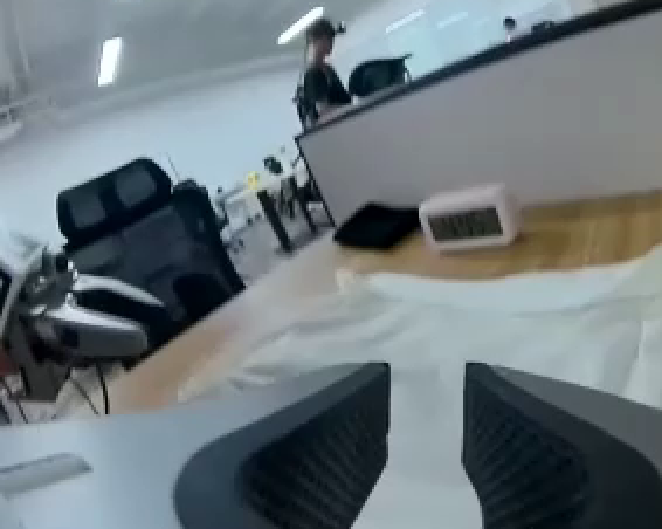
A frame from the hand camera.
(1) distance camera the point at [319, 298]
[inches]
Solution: Approximately 22.6 in
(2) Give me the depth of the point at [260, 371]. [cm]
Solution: Approximately 39.5 cm
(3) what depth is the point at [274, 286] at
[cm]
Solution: Approximately 70.9 cm
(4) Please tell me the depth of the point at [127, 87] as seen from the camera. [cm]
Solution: Approximately 511.8 cm
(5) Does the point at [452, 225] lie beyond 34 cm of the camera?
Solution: Yes
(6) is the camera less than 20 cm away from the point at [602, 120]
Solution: No
